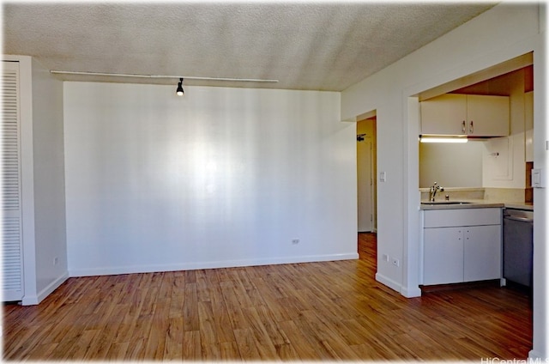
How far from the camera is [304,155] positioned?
517 cm

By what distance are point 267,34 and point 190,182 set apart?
2.42 m

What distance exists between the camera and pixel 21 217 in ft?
11.6

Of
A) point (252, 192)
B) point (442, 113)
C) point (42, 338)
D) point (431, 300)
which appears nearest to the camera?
point (42, 338)

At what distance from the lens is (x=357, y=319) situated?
307 centimetres

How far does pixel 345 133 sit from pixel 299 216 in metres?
1.43

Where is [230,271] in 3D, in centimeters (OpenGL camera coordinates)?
(-59, -119, -470)

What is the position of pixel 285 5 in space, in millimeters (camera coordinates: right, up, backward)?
(77, 1271, -2539)

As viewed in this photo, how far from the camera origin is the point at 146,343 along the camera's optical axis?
2.67 metres

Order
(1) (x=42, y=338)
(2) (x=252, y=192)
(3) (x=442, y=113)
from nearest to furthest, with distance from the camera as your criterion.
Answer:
(1) (x=42, y=338) → (3) (x=442, y=113) → (2) (x=252, y=192)

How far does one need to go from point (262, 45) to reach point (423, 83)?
5.17 feet

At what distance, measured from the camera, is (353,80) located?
4.59 m

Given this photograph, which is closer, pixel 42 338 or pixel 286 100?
pixel 42 338

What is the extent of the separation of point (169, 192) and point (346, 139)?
270 cm

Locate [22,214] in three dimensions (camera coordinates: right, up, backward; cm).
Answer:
(-252, -32, -353)

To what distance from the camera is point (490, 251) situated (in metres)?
3.88

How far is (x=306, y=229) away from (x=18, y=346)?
3.53 m

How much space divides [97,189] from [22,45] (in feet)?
6.12

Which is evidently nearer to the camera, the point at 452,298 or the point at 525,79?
the point at 452,298

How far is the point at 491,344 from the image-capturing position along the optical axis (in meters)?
2.58

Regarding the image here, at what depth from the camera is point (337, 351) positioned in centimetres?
251

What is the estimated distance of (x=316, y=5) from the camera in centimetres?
255
